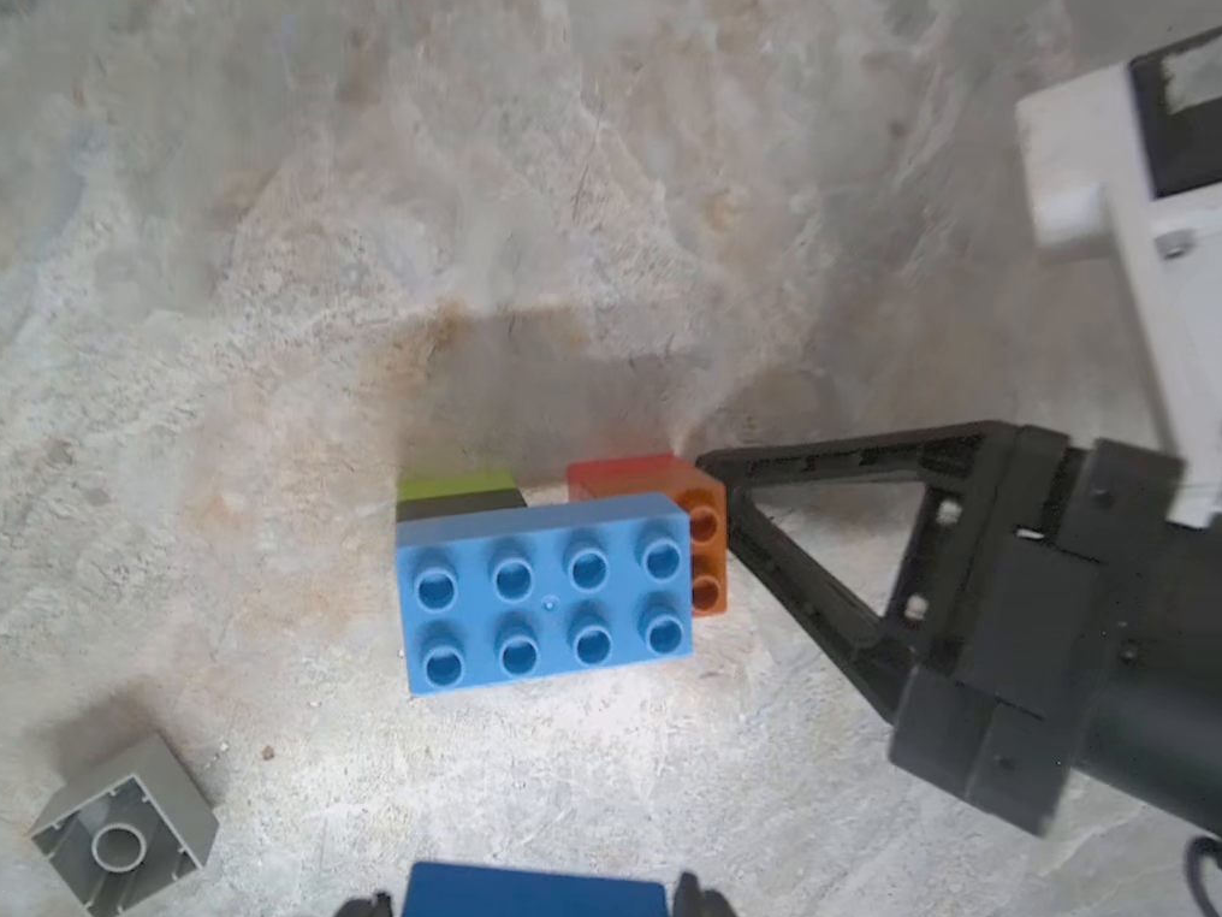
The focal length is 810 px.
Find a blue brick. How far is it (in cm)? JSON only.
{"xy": [510, 611], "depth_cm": 17.2}
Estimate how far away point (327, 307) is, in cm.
20.5
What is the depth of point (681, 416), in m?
0.226
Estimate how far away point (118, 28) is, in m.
0.186
